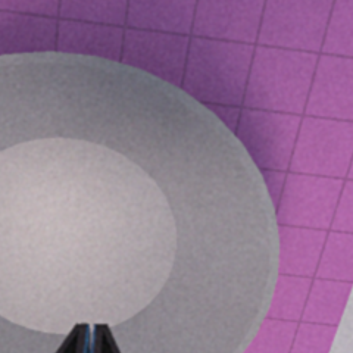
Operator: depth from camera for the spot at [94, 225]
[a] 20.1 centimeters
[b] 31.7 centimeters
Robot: a
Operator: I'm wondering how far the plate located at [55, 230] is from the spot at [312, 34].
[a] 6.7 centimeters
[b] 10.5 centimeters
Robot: b
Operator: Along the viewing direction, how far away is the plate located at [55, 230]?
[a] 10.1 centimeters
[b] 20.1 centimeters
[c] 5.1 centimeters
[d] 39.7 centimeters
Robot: b
